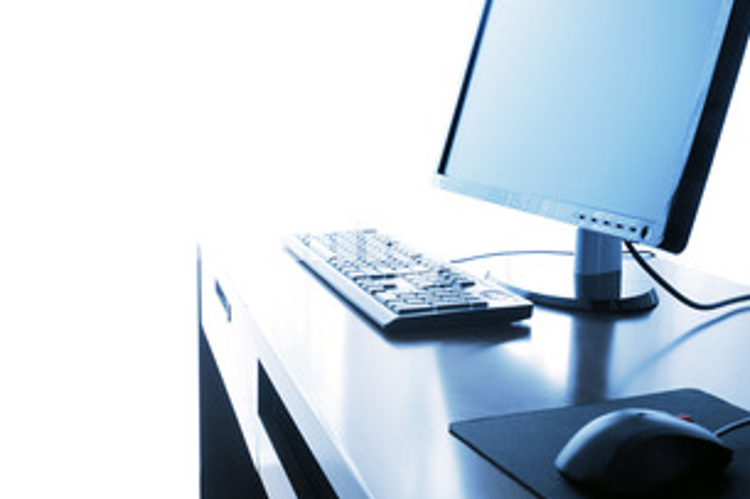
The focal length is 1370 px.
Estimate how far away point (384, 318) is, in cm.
130.7
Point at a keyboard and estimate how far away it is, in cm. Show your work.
Pixel: (404, 283)
Opposite edges: (286, 244), (527, 318)
Apparent size = √((527 - 286)² + (318 - 244)²) = 252 px
Actual size ≈ 26.0 cm
Distance from the camera = focal length · actual size / apparent size = 1370 · 26.0 / 252 = 141.3 cm
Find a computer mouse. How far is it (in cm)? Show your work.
Pixel: (643, 455)
Opposite edges: (556, 455), (731, 453)
Apparent size = √((731 - 556)² + (455 - 453)²) = 175 px
Actual size ≈ 12.3 cm
Distance from the camera = focal length · actual size / apparent size = 1370 · 12.3 / 175 = 96.3 cm
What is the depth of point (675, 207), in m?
1.232
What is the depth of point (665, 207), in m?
1.245
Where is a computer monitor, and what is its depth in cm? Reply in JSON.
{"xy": [611, 87], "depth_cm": 138.0}
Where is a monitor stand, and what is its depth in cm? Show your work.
Pixel: (576, 276)
Opposite edges: (488, 269), (655, 291)
Apparent size = √((655 - 488)² + (291 - 269)²) = 168 px
Actual size ≈ 18.2 cm
Distance from the camera = focal length · actual size / apparent size = 1370 · 18.2 / 168 = 148.4 cm
